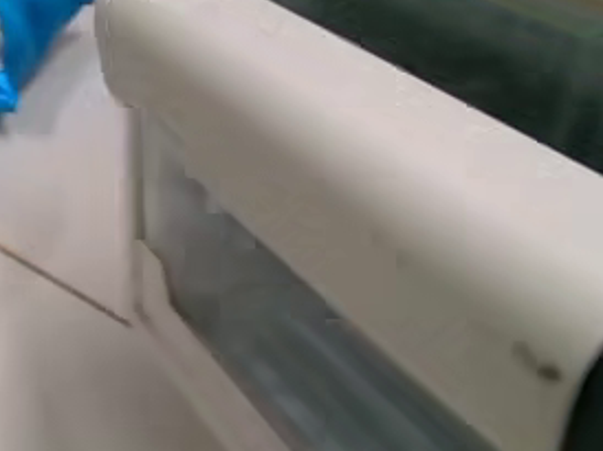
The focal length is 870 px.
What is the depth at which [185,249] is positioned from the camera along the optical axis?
0.253 m

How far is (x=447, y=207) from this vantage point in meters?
0.099

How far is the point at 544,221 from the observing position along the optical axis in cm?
9.4

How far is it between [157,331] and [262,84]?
6.37 inches

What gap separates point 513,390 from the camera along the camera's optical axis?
0.091 meters

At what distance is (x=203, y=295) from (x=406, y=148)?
150mm

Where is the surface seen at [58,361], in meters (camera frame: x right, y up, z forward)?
(-0.088, -0.049, 0.301)

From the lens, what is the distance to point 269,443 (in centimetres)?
22.6

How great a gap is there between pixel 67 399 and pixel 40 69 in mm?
329

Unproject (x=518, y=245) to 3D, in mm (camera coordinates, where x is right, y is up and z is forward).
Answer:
(21, -2, 92)

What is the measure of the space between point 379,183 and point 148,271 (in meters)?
0.174

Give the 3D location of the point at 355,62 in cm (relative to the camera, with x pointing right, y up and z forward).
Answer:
(0.7, 2.4, 13.2)

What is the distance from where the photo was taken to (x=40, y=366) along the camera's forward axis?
0.299 meters

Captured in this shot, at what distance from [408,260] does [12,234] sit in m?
0.308

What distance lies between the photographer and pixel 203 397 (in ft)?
0.837

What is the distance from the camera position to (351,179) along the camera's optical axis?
0.361ft

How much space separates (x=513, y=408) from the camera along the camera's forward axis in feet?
0.302
